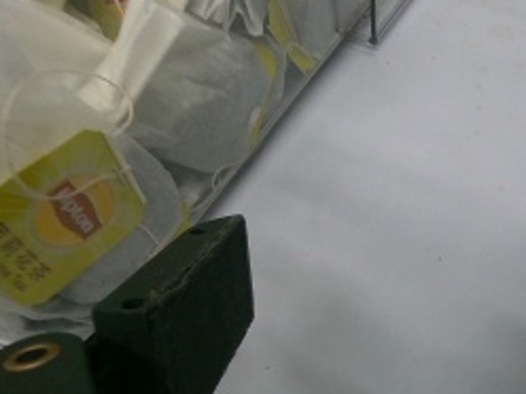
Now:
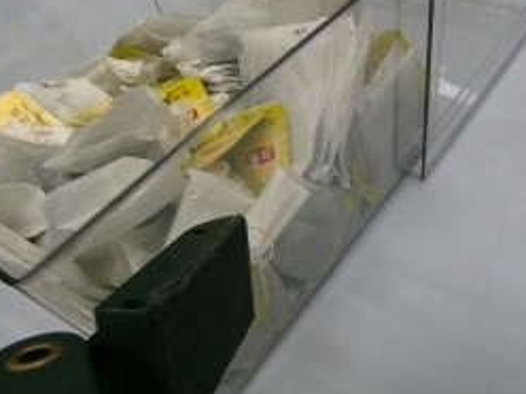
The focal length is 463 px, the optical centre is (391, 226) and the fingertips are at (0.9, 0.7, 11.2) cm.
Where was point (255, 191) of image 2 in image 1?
[112, 36]
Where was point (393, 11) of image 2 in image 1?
out of view
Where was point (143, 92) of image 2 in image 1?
out of view
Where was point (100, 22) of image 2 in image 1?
out of view
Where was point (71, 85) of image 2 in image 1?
out of view
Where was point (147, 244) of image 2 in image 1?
out of view
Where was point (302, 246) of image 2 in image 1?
[194, 119]
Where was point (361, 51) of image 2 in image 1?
out of view
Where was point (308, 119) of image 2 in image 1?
out of view
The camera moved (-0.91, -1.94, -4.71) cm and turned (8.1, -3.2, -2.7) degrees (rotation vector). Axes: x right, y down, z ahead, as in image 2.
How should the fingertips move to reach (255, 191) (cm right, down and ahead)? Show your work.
Match in image 1: (112, 36)
Lens distortion: small
Without the rotation = (112, 36) rotated by (-8.1, 3.2, 2.7) degrees = (165, 102)
Disparity in x = 165 − 255 = -90 px
Pixels from centre = 165 − 391 = -226 px
Depth = (focal length × move right − pixels from centre × move ahead) / disparity = (463 × (-0.91) − (-226) × (-4.71)) / (-90) = (-421.33 − 1064.46) / (-90) = -1485.79 / (-90) = 16.5 cm
Right of the camera = (x − centre x) × depth / focal length = (255 − 391) × 16.5 / 463 = -4.8 cm
Down from the camera = (y − centre y) × depth / focal length = (191 − 226) × 16.5 / 463 = -1.2 cm
Offset = (right, down, depth) − fingertips = (-4.8, -1.2, 16.5) − (0.9, 0.7, 11.2) = (-5.7, -1.9, 5.3) cm
Between the fingers? no
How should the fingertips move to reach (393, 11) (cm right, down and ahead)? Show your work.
Match in image 1: out of view, so can't triangulate
Depth by eye ≈ 14.7 cm
Right of the camera = (x − centre x) × depth / focal length = (393 − 391) × 14.7 / 463 = 0.1 cm
Down from the camera = (y − centre y) × depth / focal length = (11 − 226) × 14.7 / 463 = -6.8 cm
Offset = (right, down, depth) − fingertips = (0.1, -6.8, 14.7) − (0.9, 0.7, 11.2) = (-0.8, -7.5, 3.5) cm
Between the fingers? no
